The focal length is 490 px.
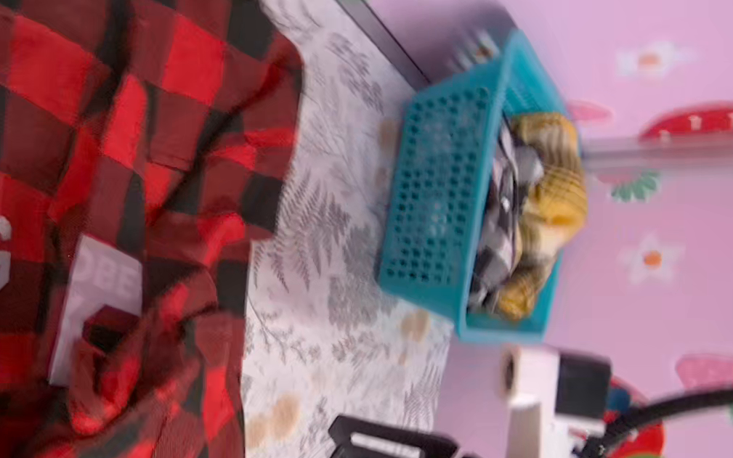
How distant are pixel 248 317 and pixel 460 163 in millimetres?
240

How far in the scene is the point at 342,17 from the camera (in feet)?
1.464

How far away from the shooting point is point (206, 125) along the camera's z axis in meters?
0.297

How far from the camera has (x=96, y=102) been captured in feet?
0.769

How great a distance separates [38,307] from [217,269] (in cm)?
11.9

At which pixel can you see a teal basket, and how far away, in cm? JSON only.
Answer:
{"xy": [435, 194], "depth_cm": 50.7}

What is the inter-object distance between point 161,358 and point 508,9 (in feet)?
1.362

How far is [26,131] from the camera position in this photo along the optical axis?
20.6 centimetres

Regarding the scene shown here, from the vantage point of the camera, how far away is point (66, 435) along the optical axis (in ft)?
0.604

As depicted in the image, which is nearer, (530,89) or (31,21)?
(31,21)

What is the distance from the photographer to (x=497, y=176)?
528 millimetres

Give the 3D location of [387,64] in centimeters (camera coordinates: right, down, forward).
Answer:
(1.2, -14.4, 51.6)

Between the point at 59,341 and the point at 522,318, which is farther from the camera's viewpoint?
the point at 522,318

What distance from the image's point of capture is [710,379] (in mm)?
673

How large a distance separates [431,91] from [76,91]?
1.219ft

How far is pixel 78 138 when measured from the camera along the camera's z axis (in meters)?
0.225

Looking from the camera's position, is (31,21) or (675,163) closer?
(31,21)

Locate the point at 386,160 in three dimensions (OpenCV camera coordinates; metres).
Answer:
(0.014, -0.062, 0.535)
